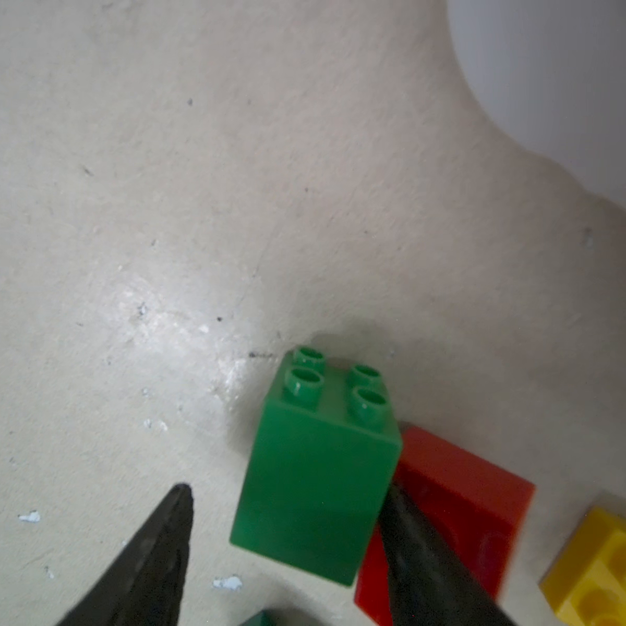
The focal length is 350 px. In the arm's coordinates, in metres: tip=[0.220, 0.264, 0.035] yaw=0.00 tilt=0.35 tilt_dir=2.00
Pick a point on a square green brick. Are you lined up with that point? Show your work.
Square green brick: pixel (315, 471)
Spot straight below the gripper: (282, 508)
Offset right in the picture ≈ 0.009 m
Offset up in the picture ≈ 0.016 m
Picture right, in the arm's axes = (cos(yaw), sin(yaw)) = (cos(0.00), sin(0.00)) = (1.000, 0.000)
Picture up, in the arm's axes = (-sin(yaw), cos(yaw)) = (0.000, 1.000)
Move = offset right * picture right + offset up * picture up = 0.009 * (1.000, 0.000) + 0.016 * (0.000, 1.000) = (0.009, 0.016) m
Target = tip + move = (0.220, 0.264) + (0.009, 0.016) = (0.229, 0.280) m
Length of the move = sqrt(0.009^2 + 0.016^2) = 0.018 m
Lined up (within 0.02 m)? 0.018 < 0.02, so yes
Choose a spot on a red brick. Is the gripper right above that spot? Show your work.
Red brick: pixel (458, 504)
Spot straight below the gripper: (282, 508)
Offset right in the picture ≈ 0.043 m
Offset up in the picture ≈ 0.007 m
Picture right, in the arm's axes = (cos(yaw), sin(yaw)) = (cos(0.00), sin(0.00)) = (1.000, 0.000)
Picture up, in the arm's axes = (-sin(yaw), cos(yaw)) = (0.000, 1.000)
Move = offset right * picture right + offset up * picture up = 0.043 * (1.000, 0.000) + 0.007 * (0.000, 1.000) = (0.043, 0.007) m
Target = tip + move = (0.220, 0.264) + (0.043, 0.007) = (0.263, 0.271) m
Length of the move = sqrt(0.043^2 + 0.007^2) = 0.044 m
Lined up (within 0.02 m)? 0.044 >= 0.02, so no
